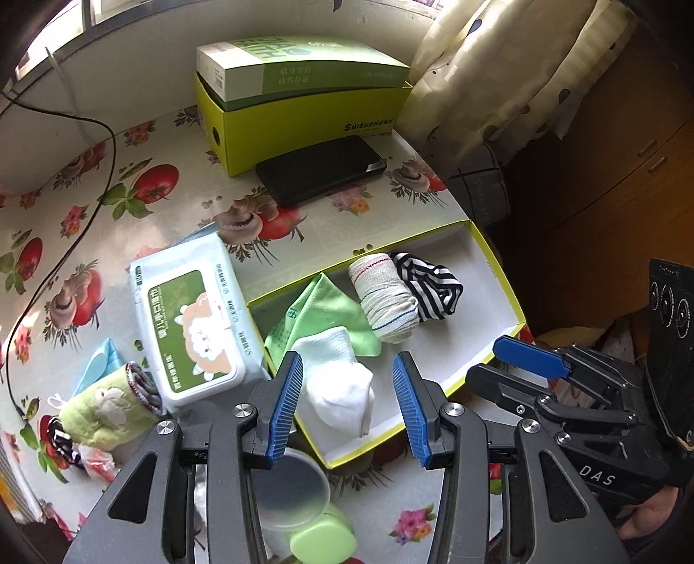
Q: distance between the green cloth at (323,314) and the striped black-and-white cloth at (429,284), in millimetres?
~111 mm.
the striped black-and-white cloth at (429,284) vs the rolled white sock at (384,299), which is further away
The striped black-and-white cloth.
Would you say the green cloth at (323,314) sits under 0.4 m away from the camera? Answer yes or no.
Yes.
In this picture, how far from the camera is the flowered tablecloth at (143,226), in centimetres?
~23.5 cm.
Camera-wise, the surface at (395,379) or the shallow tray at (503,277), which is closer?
The surface at (395,379).
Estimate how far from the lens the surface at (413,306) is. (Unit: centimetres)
~22.8 cm.
